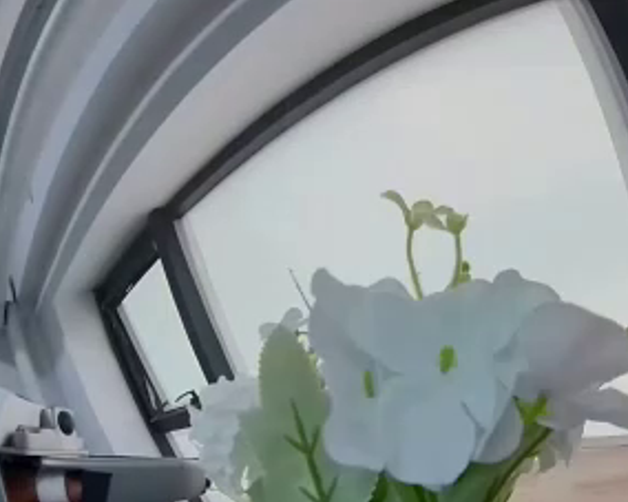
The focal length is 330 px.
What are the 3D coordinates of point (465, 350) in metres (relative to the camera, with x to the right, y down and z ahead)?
(0.041, 0.026, 0.082)

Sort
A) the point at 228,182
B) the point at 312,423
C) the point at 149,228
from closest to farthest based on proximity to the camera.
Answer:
the point at 312,423 → the point at 228,182 → the point at 149,228

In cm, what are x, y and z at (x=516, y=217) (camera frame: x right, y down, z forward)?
(49.7, -11.1, 76.4)

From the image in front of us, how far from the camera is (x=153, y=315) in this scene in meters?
1.80

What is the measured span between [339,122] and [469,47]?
431 mm

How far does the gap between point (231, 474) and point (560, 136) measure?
937 mm

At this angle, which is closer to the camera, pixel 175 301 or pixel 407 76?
pixel 407 76

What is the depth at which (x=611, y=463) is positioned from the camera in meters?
0.29

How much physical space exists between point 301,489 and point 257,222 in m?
1.23

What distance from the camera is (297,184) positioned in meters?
1.18

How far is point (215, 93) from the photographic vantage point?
98.7cm

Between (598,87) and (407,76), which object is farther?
(407,76)

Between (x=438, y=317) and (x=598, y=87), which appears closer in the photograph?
(x=438, y=317)

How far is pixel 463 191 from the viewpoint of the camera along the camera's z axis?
33.47 inches

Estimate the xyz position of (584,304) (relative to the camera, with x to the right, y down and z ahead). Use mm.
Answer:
(666, 95, 650)

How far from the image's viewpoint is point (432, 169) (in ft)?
2.96

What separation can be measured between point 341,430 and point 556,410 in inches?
2.52

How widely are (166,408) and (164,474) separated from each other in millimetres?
2040

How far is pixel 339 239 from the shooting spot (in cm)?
108.6

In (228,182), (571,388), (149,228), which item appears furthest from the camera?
(149,228)

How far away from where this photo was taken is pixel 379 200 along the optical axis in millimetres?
998

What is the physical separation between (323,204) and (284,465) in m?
1.04

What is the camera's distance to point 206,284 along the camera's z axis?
1.50m
